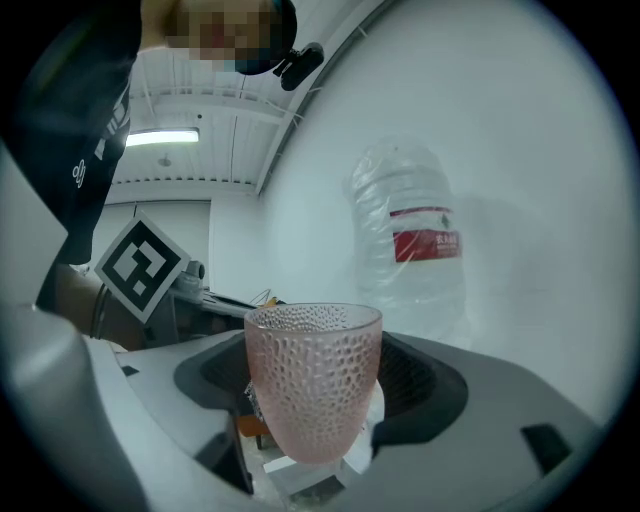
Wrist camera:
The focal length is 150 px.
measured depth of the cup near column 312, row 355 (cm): 6
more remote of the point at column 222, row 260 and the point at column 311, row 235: point at column 222, row 260
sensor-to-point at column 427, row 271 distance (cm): 24
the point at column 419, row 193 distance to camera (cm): 25
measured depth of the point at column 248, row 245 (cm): 286
